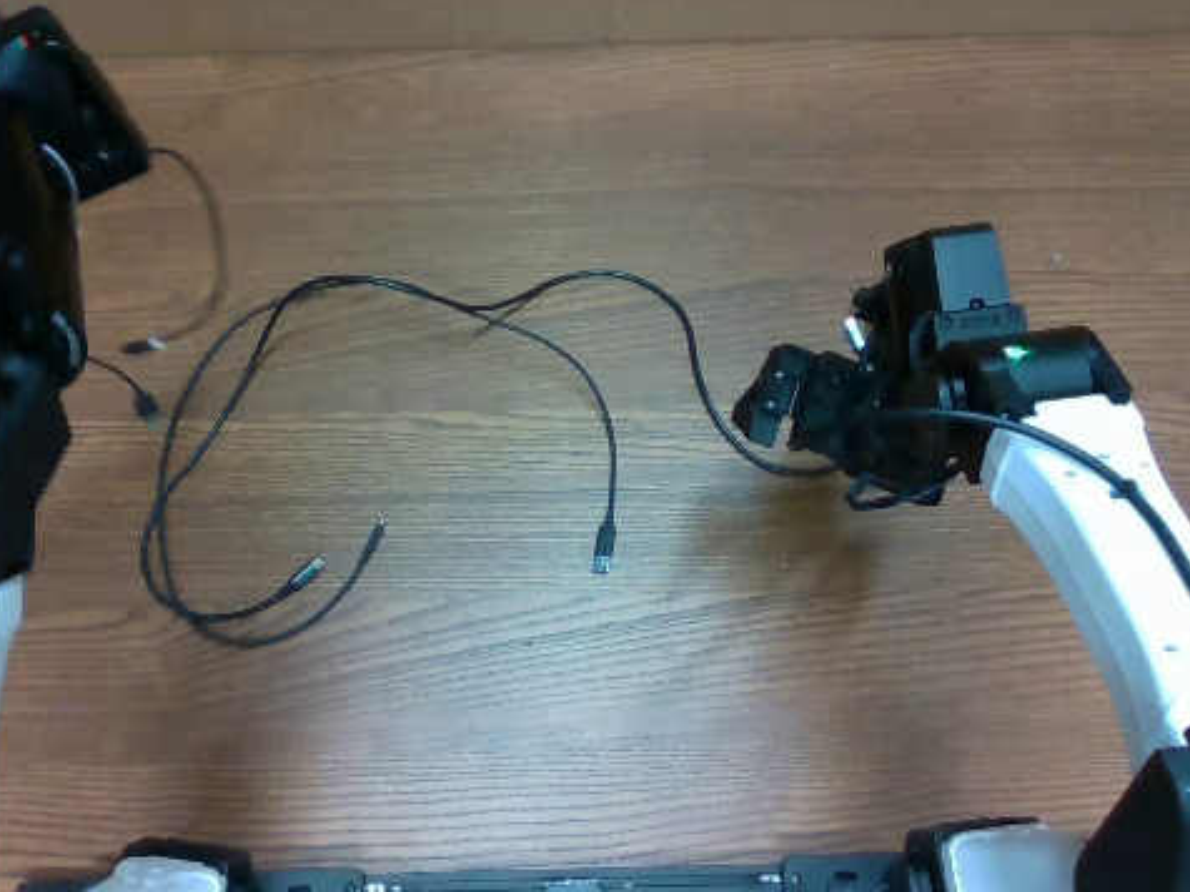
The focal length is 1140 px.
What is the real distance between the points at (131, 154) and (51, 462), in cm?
15.0
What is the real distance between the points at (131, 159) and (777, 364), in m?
0.438
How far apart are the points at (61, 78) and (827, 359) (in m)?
0.487
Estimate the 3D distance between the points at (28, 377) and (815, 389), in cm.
50.8
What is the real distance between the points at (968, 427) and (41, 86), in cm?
44.5
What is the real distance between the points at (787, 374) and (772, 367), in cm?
1.2
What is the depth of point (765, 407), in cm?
73.7
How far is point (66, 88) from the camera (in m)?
0.426
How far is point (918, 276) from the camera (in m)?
0.642
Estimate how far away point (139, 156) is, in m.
0.456
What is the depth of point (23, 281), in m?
0.356
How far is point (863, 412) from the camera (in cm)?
70.0
